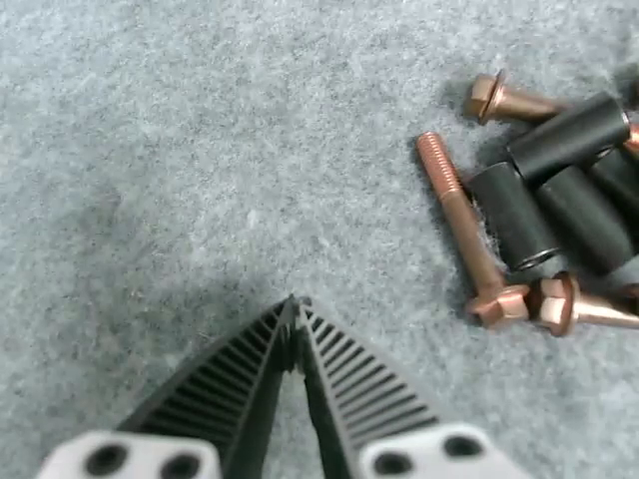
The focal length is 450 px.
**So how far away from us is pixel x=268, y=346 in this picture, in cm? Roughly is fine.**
Looks like 11 centimeters.

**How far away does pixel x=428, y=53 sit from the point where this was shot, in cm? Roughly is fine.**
Close to 18 centimeters.

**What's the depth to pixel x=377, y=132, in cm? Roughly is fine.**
Around 17 centimeters.

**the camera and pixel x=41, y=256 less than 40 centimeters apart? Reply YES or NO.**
YES.

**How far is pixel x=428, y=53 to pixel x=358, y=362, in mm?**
Somewhere around 134 millimeters.

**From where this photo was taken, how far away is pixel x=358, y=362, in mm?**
Around 99 millimeters.

